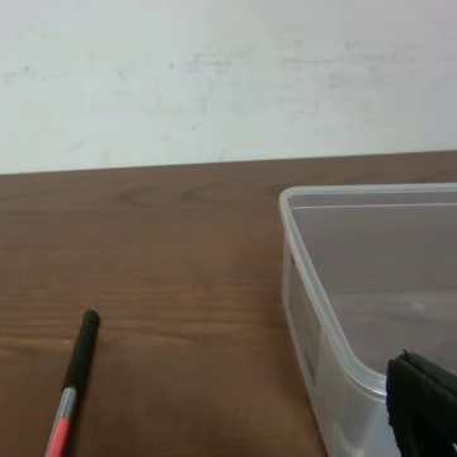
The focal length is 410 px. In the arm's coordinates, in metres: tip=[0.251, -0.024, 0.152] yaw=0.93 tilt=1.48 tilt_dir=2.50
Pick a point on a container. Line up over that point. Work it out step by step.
Container: at (437, 268)
Going straight down, the gripper lands: below the picture
Offset right in the picture ≈ 0.214 m
Offset up in the picture ≈ 0.217 m
Picture right, in the arm's axes = (cos(yaw), sin(yaw)) = (cos(0.93), sin(0.93)) = (0.598, 0.802)
Picture up, in the arm's axes = (-sin(yaw), cos(yaw)) = (-0.802, 0.598)
Move = offset right * picture right + offset up * picture up = 0.214 * (0.598, 0.802) + 0.217 * (-0.802, 0.598) = (-0.046, 0.301) m
New position = tip + move = (0.251, -0.024) + (-0.046, 0.301) = (0.205, 0.277) m
Distance to move = sqrt((-0.046)^2 + 0.301^2) = 0.304 m
Lined up before the move (within 0.02 m)? 0.304 >= 0.02, so no
